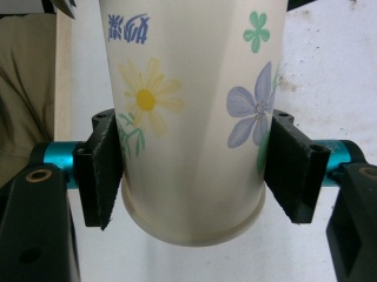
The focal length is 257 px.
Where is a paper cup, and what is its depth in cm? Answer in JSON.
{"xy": [191, 117], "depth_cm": 7.6}
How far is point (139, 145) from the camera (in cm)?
8.6
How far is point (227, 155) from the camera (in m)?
0.082
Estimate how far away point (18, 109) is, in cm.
28.9
